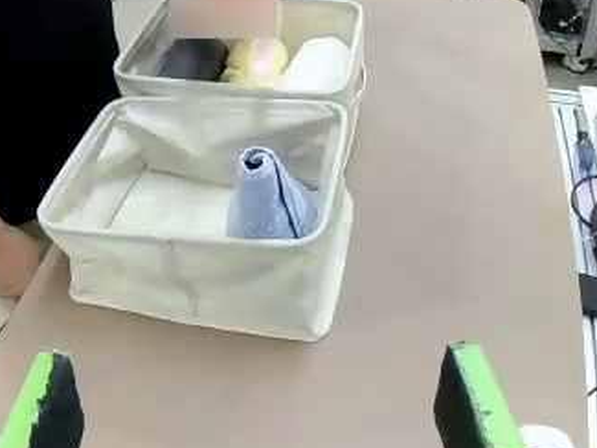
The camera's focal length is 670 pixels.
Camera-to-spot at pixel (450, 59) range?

The distance between the lens and the spot at pixel (450, 59) is 100 centimetres.

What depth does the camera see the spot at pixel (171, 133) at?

Seen from the camera, the spot at pixel (171, 133) lies at a depth of 74 centimetres.

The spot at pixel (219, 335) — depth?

The depth of the spot at pixel (219, 335) is 65 centimetres.

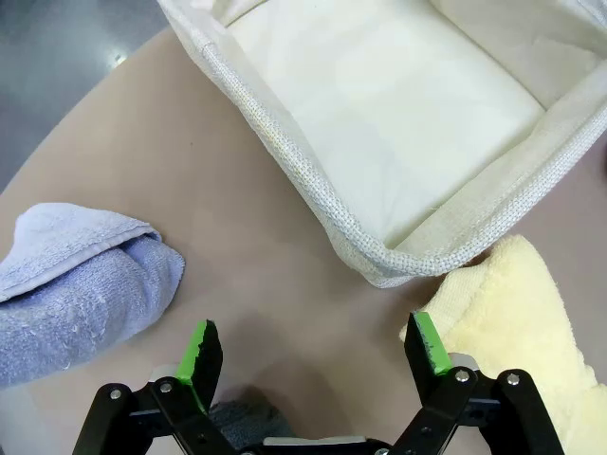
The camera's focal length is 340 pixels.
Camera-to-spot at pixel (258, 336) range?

The distance between the lens and the spot at pixel (258, 336) is 24 centimetres.

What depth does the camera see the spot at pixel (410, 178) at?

Seen from the camera, the spot at pixel (410, 178) lies at a depth of 24 centimetres.

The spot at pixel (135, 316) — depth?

The depth of the spot at pixel (135, 316) is 20 centimetres.

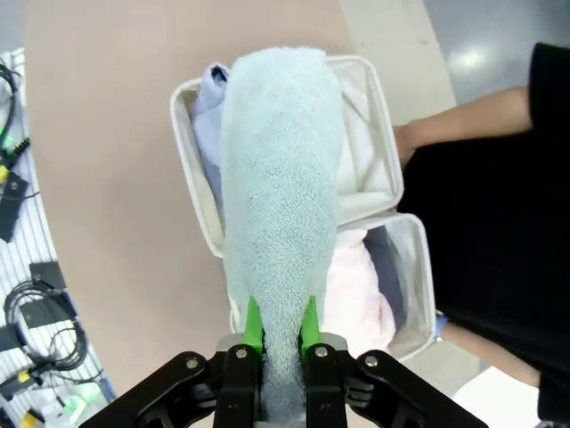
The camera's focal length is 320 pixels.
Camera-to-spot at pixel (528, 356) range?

The distance between the lens and the spot at pixel (528, 356) is 36 centimetres.

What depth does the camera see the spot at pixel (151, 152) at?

Seen from the camera, the spot at pixel (151, 152) lies at a depth of 47 centimetres.

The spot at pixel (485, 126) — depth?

The depth of the spot at pixel (485, 126) is 43 centimetres.

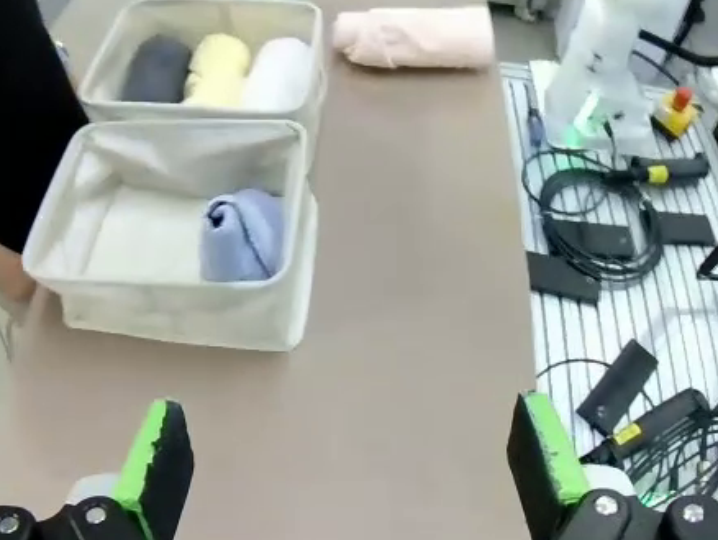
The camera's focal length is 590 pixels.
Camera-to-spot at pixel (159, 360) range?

The distance between the lens and the spot at pixel (159, 360) is 62 centimetres.

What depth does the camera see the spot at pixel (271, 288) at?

Seen from the camera, the spot at pixel (271, 288) lies at a depth of 52 centimetres.

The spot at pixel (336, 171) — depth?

The depth of the spot at pixel (336, 171) is 77 centimetres.

